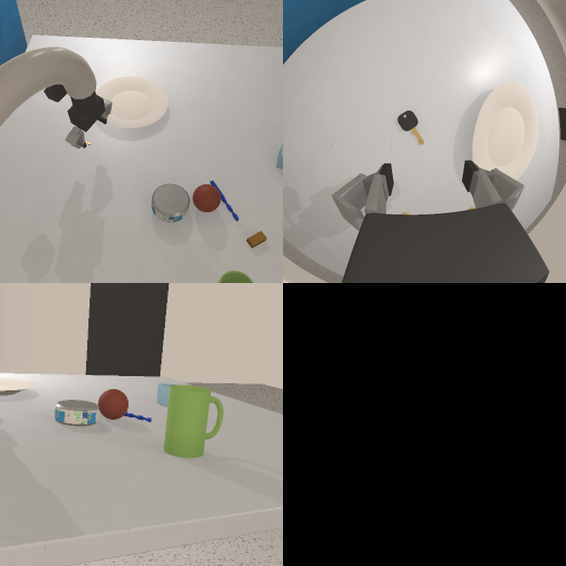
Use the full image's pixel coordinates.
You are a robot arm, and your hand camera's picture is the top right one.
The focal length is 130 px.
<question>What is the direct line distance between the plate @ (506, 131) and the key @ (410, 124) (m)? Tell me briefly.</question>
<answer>The direct distance between the plate @ (506, 131) and the key @ (410, 124) works out to 0.181 m.</answer>
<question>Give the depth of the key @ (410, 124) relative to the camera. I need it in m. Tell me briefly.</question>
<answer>Looking through the camera, the key @ (410, 124) is about 0.168 m away.</answer>
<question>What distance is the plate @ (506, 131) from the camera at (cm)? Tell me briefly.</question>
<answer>Relative to the camera, the plate @ (506, 131) sits at a depth of 20.9 cm.</answer>
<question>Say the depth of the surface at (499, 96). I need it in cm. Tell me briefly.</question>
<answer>The distance between the lens and the surface at (499, 96) is 17.7 cm.</answer>
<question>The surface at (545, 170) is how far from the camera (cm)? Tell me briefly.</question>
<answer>In this image, the depth of the surface at (545, 170) is roughly 31.0 cm.</answer>
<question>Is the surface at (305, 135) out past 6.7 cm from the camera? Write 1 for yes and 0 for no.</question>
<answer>1</answer>
